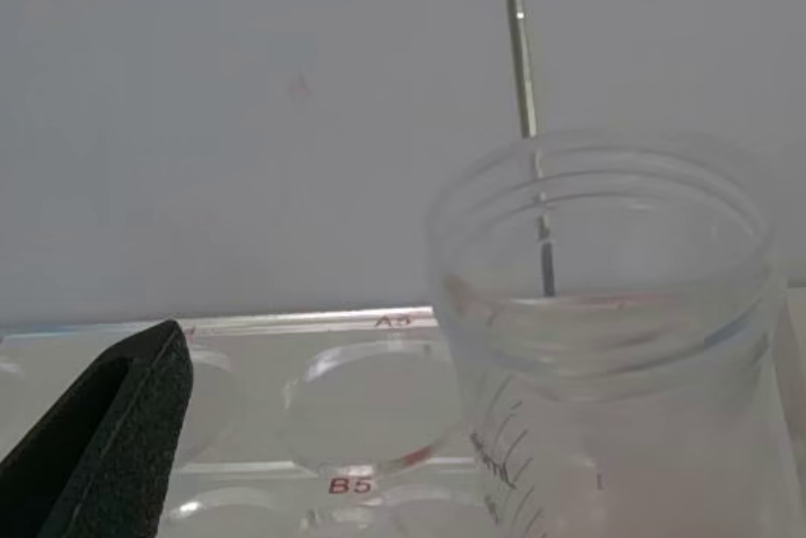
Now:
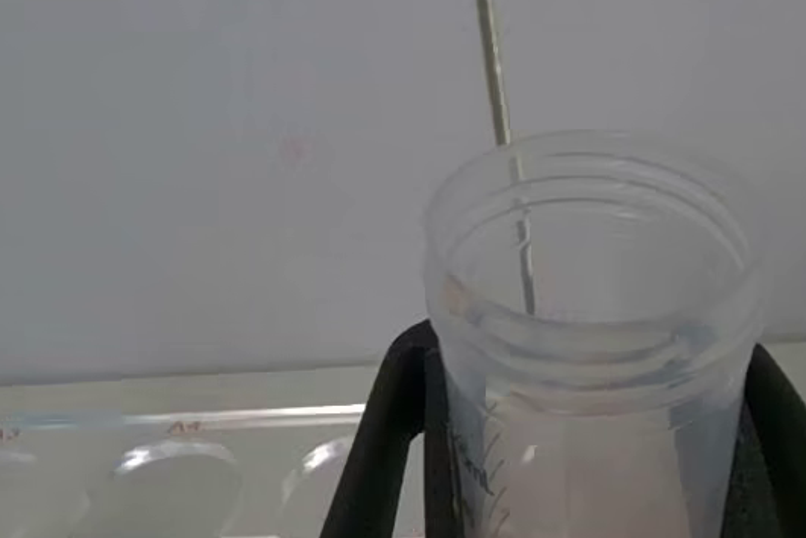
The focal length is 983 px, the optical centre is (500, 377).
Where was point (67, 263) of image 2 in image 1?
[53, 158]
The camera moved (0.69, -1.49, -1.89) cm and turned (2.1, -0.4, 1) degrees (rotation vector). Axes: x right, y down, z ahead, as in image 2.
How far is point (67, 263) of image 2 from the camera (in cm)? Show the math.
In image 1: (53, 158)
Lens distortion: small
With the camera's turn undone = (53, 158) rotated by (-2.1, 0.4, -1) degrees = (61, 204)
Parallax in y = 204 - 263 = -59 px
Pixels from centre = 204 - 377 = -173 px
Depth = (focal length * move down - pixels from centre * move ahead) / parallax = (983 * (-1.49) - (-173) * (-1.89)) / (-59) = (-1464.67 - 326.97) / (-59) = -1791.64 / (-59) = 30.4 cm
